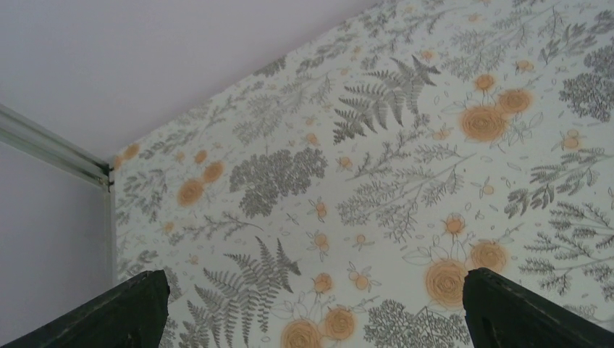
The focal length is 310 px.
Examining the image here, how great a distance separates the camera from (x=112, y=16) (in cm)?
37.0

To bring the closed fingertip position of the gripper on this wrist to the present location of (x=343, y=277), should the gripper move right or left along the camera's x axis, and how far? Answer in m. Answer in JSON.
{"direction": "right", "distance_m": 0.033}

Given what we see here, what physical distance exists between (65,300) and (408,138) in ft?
1.49

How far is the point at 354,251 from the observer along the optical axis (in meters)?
0.31

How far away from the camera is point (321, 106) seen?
1.359ft

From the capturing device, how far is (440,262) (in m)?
0.28

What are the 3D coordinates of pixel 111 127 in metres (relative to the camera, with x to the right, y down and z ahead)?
(-0.308, -0.072, 0.488)

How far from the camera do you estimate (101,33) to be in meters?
0.38

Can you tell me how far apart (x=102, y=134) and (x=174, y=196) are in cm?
18.3

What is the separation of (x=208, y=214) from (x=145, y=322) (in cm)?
32.2

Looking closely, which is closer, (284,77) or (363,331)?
(363,331)

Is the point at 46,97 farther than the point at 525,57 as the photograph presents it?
Yes

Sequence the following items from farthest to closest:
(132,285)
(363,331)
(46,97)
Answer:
(46,97) > (363,331) > (132,285)

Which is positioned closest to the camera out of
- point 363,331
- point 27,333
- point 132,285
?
point 132,285

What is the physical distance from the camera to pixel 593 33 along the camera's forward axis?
13.32 inches

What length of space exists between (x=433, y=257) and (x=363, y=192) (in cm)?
9.4

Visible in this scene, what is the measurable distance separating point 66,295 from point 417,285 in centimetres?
41.2

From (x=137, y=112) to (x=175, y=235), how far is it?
0.22 metres

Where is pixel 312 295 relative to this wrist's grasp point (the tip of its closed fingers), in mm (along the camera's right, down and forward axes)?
(2, 85, 212)

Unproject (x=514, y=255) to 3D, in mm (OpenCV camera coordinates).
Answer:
(178, 71, 268)

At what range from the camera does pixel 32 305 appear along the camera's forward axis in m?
0.34

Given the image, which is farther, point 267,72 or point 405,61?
point 267,72

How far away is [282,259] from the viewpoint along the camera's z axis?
335 mm

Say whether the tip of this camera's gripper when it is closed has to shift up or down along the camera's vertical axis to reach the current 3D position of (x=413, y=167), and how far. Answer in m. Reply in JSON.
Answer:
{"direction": "up", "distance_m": 0.041}

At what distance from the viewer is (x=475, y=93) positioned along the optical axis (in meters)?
0.35

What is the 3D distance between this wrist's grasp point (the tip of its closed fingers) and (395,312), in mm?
217

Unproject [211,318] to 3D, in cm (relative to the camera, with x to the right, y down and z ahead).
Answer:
(-10.2, 15.4, 32.9)
